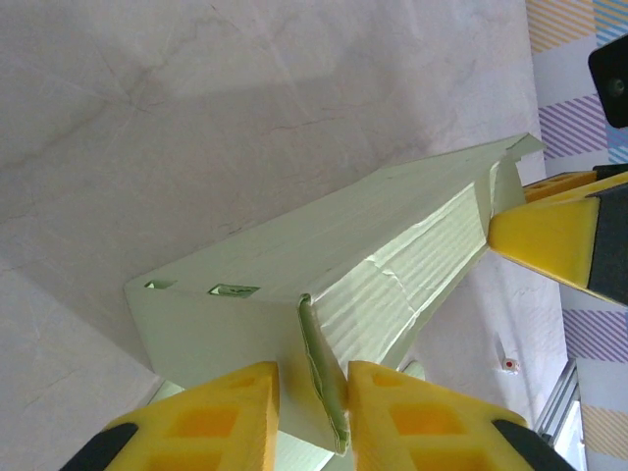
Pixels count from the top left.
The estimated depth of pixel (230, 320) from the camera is 10 cm.
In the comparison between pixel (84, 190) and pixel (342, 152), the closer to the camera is pixel (84, 190).
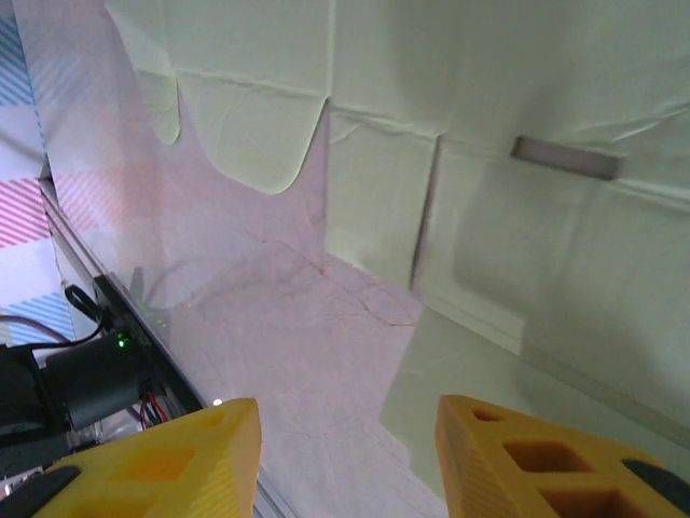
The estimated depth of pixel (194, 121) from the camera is 19 cm.
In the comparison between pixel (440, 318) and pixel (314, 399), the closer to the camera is pixel (440, 318).
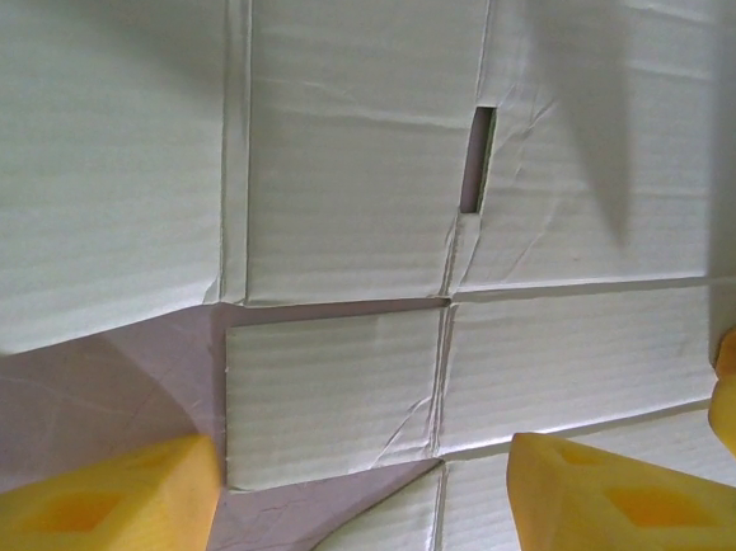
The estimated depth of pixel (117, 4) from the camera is 7 cm.
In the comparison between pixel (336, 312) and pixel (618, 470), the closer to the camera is pixel (618, 470).
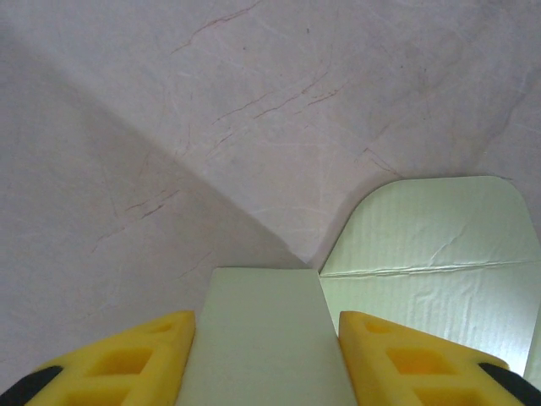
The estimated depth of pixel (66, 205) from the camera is 12 cm.
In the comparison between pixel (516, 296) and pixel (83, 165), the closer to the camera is pixel (83, 165).
